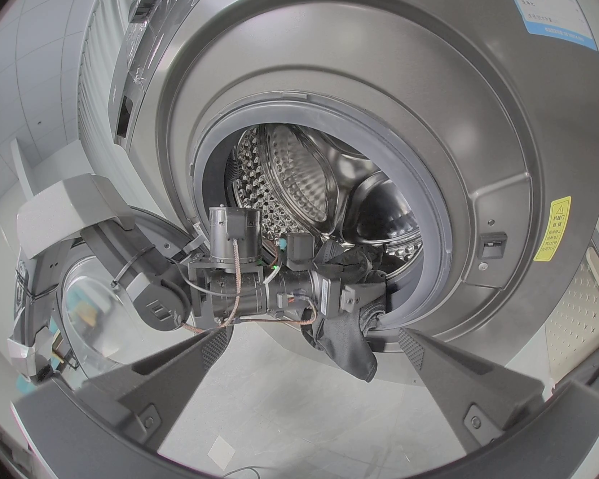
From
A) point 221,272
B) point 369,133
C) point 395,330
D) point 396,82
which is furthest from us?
point 395,330

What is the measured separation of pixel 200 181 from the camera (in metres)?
0.21

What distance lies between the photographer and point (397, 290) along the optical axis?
9.14 inches

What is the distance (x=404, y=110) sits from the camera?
85mm

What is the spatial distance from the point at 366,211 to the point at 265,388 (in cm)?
63.7

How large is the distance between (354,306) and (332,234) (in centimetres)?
37.8

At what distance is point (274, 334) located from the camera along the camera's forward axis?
1.712ft

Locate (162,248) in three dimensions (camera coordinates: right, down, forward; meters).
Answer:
(-0.231, 0.016, 0.275)

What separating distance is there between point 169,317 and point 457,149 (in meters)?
0.28

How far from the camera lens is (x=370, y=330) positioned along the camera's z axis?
252 millimetres

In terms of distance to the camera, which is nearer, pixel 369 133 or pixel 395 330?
pixel 369 133

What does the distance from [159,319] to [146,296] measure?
0.098 ft

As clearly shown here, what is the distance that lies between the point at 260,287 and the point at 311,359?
0.51 metres

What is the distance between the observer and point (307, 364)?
541mm

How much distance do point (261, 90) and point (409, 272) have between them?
0.26 meters

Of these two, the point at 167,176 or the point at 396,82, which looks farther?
the point at 167,176

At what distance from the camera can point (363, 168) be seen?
38.6 cm

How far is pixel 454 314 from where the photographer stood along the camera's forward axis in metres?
0.16

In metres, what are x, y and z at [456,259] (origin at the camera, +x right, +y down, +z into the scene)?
(0.126, 0.017, 0.122)

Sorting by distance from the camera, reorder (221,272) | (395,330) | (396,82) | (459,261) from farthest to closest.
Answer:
(395,330)
(221,272)
(459,261)
(396,82)

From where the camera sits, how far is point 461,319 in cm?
15.5

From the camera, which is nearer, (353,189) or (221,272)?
(221,272)

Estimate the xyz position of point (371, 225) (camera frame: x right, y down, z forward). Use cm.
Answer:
(18.6, -3.5, 46.0)
